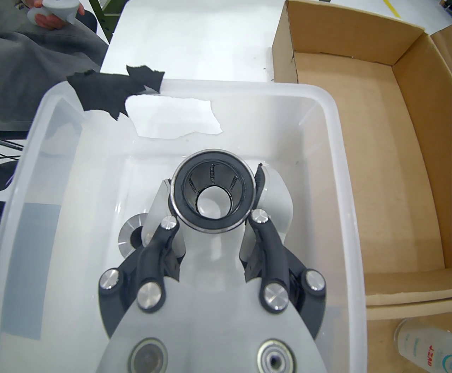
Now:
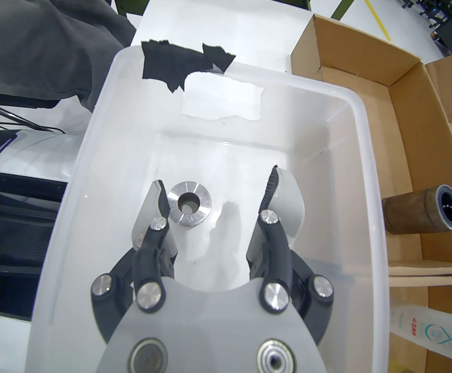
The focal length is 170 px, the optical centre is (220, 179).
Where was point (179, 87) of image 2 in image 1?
[121, 113]
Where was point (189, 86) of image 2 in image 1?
[133, 110]
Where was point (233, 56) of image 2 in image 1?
[162, 73]
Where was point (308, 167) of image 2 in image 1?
[288, 179]
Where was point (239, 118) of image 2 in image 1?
[200, 134]
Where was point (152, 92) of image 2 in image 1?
[101, 121]
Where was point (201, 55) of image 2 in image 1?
[127, 79]
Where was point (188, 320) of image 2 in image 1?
on the gripper
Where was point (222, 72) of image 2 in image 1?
[157, 92]
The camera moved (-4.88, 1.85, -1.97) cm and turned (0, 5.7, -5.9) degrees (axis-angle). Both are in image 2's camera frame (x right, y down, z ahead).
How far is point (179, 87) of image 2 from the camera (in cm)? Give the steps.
Match in image 1: (121, 113)
Lens distortion: small
Corrected for the turn = (121, 113) rotated by (0, -5.7, 5.9) degrees = (105, 97)
Parallax in x = 105 - 179 = -74 px
Pixels from centre = 105 - 220 = -115 px
Depth = (focal length * move right - pixels from centre * move ahead) / parallax = (170 * (-4.88) - (-115) * (-1.97)) / (-74) = (-829.6 - 226.55) / (-74) = -1056.15 / (-74) = 14.3 cm
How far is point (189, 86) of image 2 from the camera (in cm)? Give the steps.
Match in image 1: (133, 110)
Lens distortion: small
Corrected for the turn = (133, 110) rotated by (0, -5.7, 5.9) degrees = (119, 96)
Parallax in x = 119 - 189 = -70 px
Pixels from centre = 119 - 220 = -101 px
Depth = (focal length * move right - pixels from centre * move ahead) / parallax = (170 * (-4.88) - (-101) * (-1.97)) / (-70) = (-829.6 - 198.97) / (-70) = -1028.57 / (-70) = 14.7 cm
